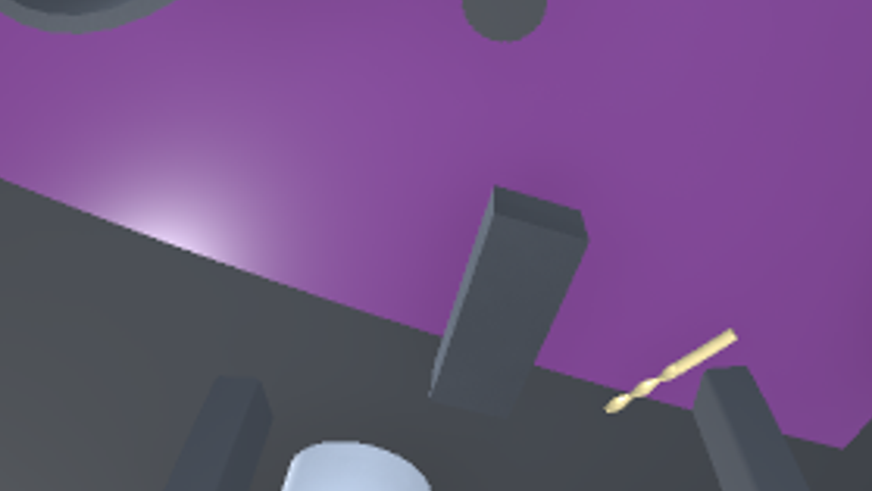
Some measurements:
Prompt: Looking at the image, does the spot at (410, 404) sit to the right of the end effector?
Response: No.

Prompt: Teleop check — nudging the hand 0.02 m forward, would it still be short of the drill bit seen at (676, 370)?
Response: Yes.

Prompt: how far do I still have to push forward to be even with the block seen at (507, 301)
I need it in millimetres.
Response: Roughly 41 mm.

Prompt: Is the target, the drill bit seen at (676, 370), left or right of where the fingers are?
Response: Right.

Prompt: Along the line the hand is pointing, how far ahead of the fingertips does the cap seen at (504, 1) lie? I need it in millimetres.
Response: Roughly 33 mm.

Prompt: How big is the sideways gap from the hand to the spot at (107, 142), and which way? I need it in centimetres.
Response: Left: 12.5 cm.

